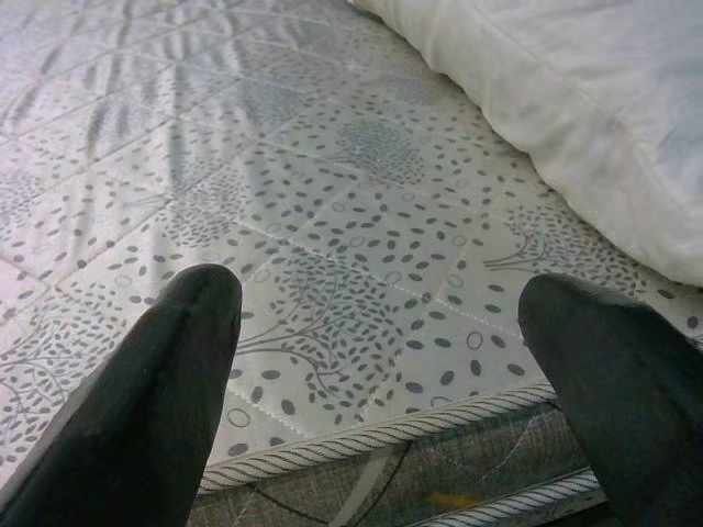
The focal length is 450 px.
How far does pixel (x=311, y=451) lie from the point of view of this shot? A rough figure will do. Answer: 0.19 m
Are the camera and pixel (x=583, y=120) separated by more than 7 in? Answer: Yes
